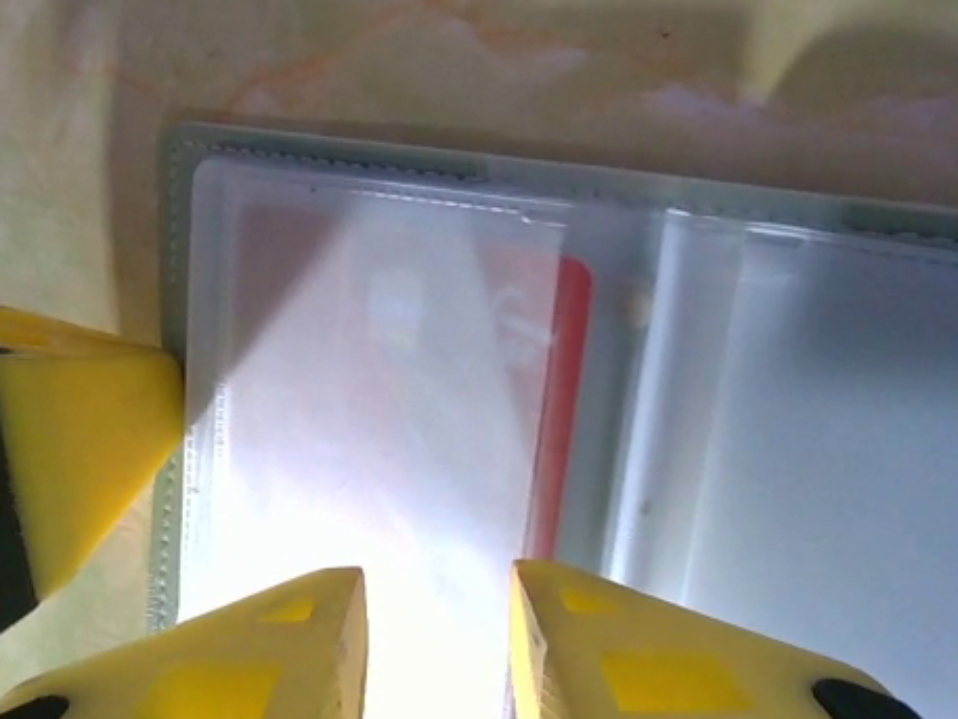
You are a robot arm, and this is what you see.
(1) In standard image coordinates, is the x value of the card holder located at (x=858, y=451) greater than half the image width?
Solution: yes
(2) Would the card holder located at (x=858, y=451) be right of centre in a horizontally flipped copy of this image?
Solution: no
